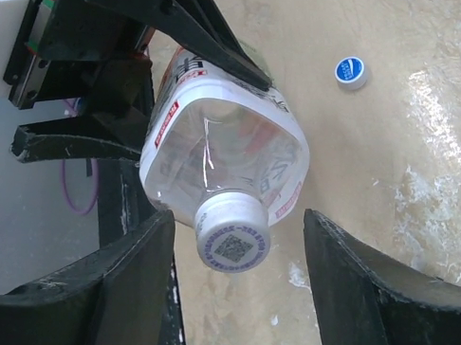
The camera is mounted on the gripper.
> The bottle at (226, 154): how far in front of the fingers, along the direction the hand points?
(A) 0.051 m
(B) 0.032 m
(B)
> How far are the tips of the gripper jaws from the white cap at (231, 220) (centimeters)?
0.9 cm.
